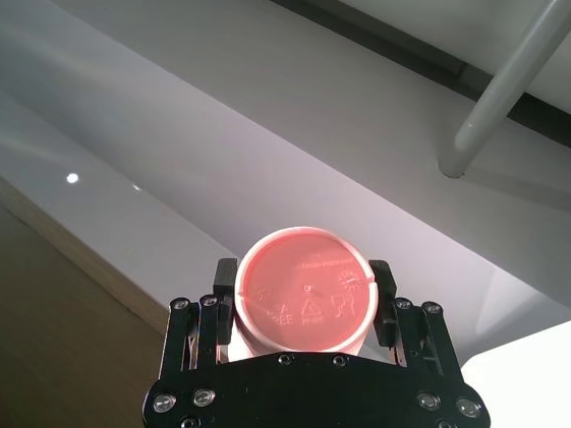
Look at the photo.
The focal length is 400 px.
The point at x=458, y=72 is how far from the camera?
Looks like 36 inches.

So how far away from us is the point at x=295, y=308 in this picture?
About 6 inches.

does the point at x=46, y=317 exceed 20 inches in distance from the camera
Reply YES or NO.
YES

Out of the point at x=467, y=284 and the point at x=210, y=66, which is closer in?
Closer: the point at x=467, y=284

Give me the range from the camera to the point at x=564, y=277.
Somewhere near 25 inches.

what's the real distance the point at x=564, y=277 to the point at x=295, y=308
The distance is about 26 inches.

